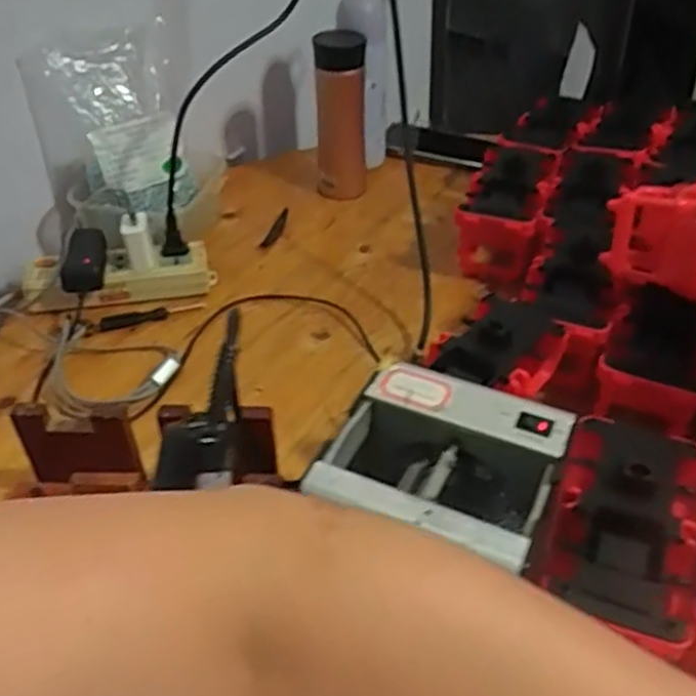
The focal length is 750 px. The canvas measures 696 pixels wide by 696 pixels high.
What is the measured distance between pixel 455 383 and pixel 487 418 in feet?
0.102

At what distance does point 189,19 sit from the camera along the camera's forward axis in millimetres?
808

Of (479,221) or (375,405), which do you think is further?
(479,221)

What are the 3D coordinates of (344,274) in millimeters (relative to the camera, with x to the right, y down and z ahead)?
(-3, -81, 818)

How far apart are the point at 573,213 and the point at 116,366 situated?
0.464 m

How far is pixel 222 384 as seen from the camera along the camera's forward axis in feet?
1.255

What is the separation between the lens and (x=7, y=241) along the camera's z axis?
0.852m

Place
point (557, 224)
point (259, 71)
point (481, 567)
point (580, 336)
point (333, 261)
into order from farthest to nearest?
point (259, 71) > point (333, 261) > point (557, 224) > point (580, 336) > point (481, 567)

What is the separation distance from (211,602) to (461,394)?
266 mm

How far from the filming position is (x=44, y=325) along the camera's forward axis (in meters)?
0.768

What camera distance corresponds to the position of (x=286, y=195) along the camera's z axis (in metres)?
0.967

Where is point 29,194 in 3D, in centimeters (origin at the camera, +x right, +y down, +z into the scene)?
(-36.1, -17.4, 84.0)

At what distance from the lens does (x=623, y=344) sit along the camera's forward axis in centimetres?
58.1

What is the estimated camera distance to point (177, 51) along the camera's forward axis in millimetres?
823

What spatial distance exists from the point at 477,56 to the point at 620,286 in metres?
0.761

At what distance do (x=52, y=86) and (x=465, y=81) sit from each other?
75.4cm

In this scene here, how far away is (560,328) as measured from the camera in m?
0.595

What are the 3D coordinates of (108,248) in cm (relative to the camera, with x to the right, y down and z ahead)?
(-25.6, -10.6, 79.5)

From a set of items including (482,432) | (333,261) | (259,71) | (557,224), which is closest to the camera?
(482,432)

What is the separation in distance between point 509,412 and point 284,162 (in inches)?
27.31

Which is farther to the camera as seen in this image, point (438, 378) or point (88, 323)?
point (88, 323)

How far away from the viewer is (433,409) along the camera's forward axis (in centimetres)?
45.1

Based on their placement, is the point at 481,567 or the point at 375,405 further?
the point at 375,405
